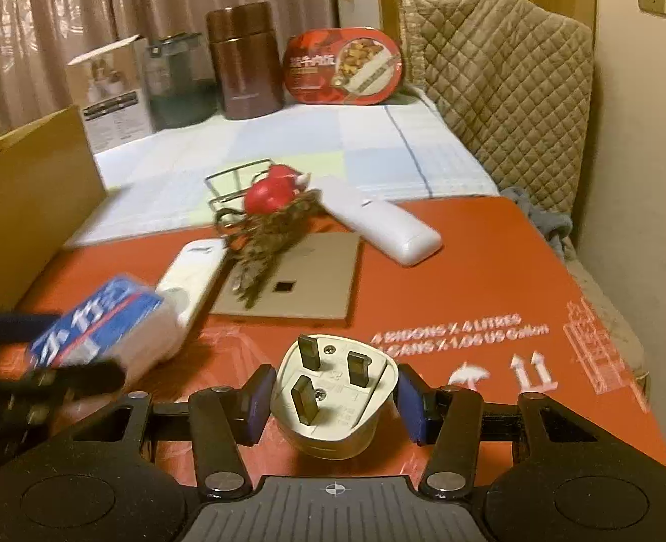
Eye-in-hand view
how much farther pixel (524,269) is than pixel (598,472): 195 millimetres
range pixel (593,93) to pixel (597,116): 56 millimetres
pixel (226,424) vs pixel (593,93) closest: pixel (226,424)
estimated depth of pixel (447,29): 552 millimetres
